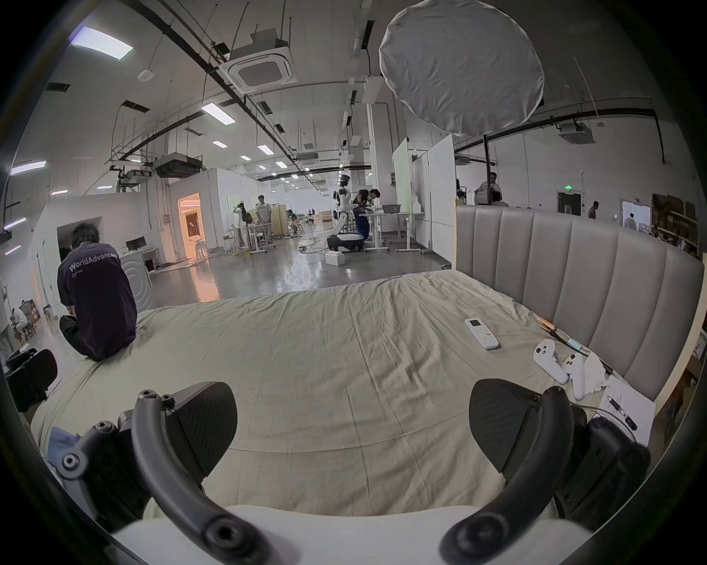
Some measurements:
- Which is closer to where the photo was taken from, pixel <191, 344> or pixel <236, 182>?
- pixel <191, 344>
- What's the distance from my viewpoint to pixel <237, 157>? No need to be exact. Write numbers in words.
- six hundred seven centimetres
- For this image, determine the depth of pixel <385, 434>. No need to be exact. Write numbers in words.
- thirty centimetres
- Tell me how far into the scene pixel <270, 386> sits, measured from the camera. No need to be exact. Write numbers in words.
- forty-two centimetres
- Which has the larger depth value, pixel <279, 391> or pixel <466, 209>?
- pixel <466, 209>
